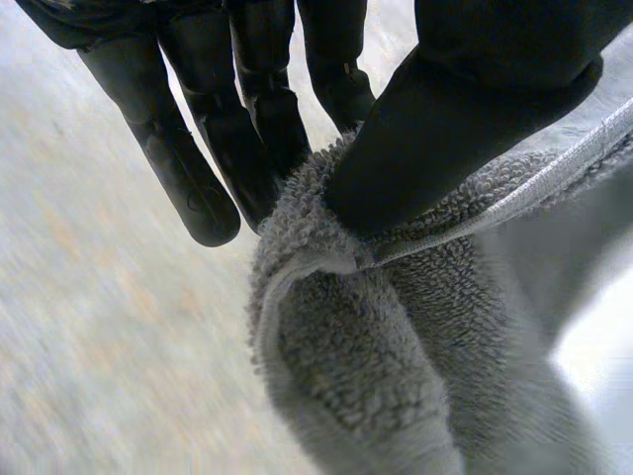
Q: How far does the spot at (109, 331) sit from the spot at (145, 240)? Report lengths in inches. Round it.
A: 5 inches
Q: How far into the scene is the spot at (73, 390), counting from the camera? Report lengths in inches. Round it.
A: 21 inches
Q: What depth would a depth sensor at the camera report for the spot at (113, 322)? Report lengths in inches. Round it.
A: 22 inches
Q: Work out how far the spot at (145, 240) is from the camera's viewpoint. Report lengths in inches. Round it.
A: 23 inches
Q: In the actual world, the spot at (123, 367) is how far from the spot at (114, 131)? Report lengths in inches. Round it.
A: 14 inches
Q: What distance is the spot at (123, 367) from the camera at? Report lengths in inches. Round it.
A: 22 inches
